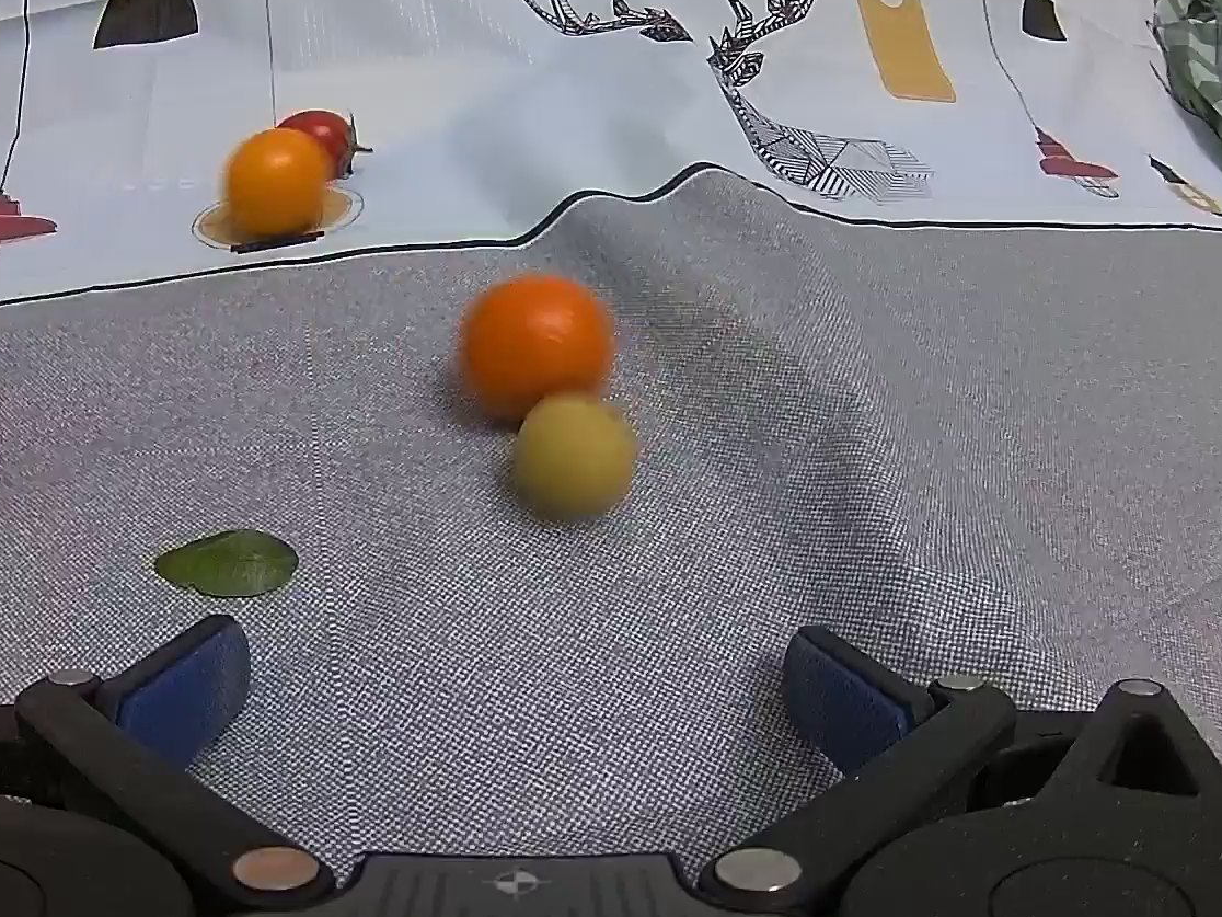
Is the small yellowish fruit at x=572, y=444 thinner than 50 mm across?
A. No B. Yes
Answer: B
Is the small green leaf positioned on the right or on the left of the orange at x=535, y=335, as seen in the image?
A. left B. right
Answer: A
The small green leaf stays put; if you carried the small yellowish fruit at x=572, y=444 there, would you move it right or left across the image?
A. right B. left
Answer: B
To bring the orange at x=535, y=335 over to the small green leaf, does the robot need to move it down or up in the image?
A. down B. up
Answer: A
